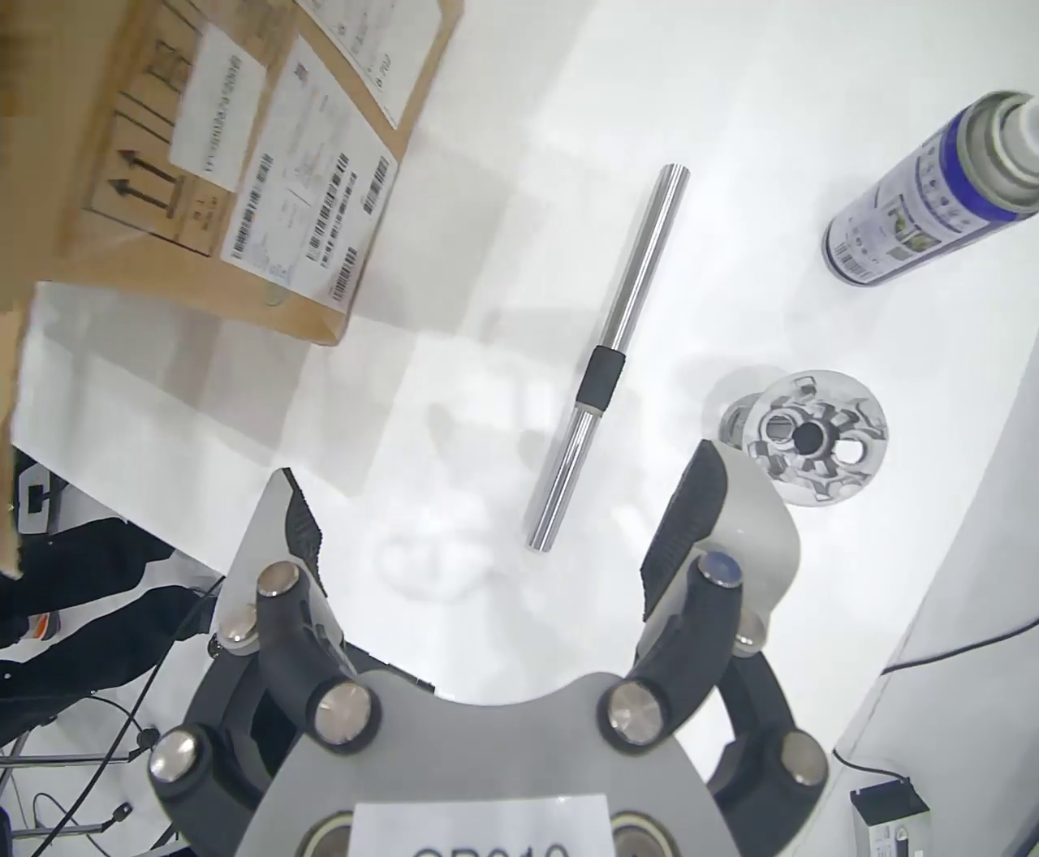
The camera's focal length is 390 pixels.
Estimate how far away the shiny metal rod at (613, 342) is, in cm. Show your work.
True size ≈ 23.1 cm
Endpoints: (537, 550), (678, 165)
Size in pixels = √((678 − 537)² + (550 − 165)²) = 410 px
Distance from the camera = focal length × true size ÷ size in pixels = 390 × 23.1 ÷ 410 = 22.0 cm
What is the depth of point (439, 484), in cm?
26.4
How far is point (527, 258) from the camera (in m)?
0.24
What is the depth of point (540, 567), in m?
0.25
